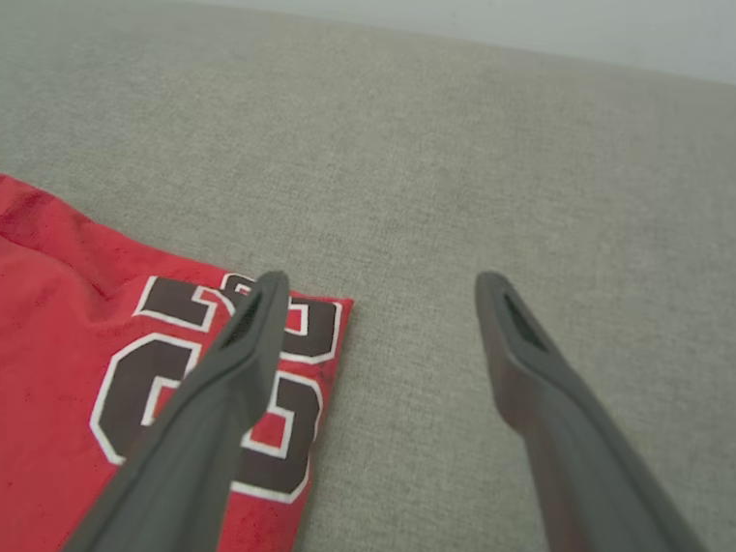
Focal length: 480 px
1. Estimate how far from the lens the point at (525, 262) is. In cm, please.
~24.2 centimeters.
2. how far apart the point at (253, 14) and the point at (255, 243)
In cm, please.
~29.4 centimeters.
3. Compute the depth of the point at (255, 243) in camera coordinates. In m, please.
~0.253 meters.
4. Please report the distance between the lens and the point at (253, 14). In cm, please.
~43.4 centimeters.
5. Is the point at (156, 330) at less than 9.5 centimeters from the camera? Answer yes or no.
No.
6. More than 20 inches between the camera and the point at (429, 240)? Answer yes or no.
No.
